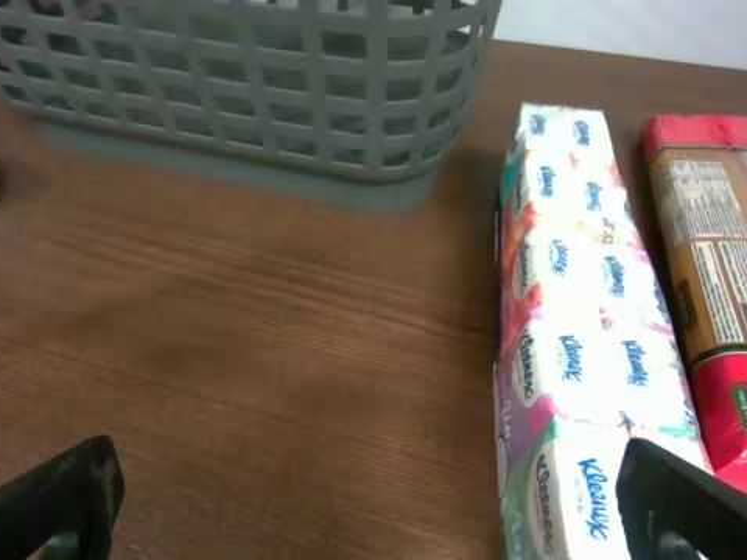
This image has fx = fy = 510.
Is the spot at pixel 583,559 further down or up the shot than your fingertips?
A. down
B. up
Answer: A.
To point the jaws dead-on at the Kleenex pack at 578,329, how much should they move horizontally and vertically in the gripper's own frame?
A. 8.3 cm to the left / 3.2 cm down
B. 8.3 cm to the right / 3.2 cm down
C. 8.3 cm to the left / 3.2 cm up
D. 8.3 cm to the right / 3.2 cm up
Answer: B.
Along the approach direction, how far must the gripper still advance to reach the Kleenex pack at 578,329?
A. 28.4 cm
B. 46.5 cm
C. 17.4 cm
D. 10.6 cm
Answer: D.
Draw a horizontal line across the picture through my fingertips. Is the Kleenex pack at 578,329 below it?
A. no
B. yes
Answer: A.
